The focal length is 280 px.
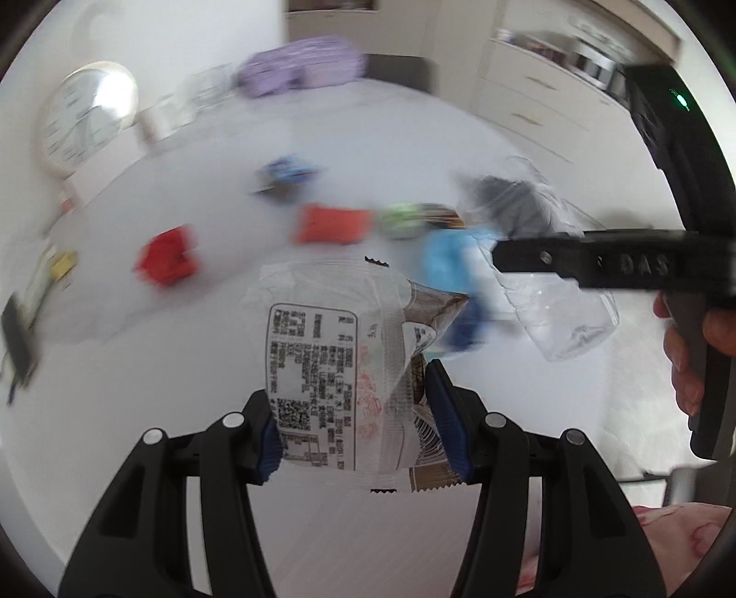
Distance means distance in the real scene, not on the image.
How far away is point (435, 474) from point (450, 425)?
37 mm

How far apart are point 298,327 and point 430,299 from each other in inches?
2.00

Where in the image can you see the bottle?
(566,317)

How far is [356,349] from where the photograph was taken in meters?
0.091

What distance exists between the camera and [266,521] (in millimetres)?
168

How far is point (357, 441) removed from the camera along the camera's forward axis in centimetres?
8.5

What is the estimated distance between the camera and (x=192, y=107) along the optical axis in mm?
486

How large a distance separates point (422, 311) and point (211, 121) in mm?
678

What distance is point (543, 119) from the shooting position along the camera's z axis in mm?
1275

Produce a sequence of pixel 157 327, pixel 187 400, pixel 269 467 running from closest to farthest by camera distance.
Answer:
pixel 269 467 → pixel 187 400 → pixel 157 327

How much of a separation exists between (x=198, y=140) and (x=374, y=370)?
0.597 metres

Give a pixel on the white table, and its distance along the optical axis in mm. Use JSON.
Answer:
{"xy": [161, 349], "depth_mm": 232}

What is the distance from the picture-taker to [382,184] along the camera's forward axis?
37.1 centimetres

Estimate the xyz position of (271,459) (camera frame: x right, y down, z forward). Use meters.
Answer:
(-0.027, 0.048, 0.072)

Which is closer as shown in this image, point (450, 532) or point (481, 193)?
point (450, 532)

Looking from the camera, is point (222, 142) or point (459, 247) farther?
point (222, 142)

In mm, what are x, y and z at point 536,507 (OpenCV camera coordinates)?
(166, 198, 176)

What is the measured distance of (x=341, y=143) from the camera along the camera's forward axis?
426mm

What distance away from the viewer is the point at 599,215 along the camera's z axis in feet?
4.946
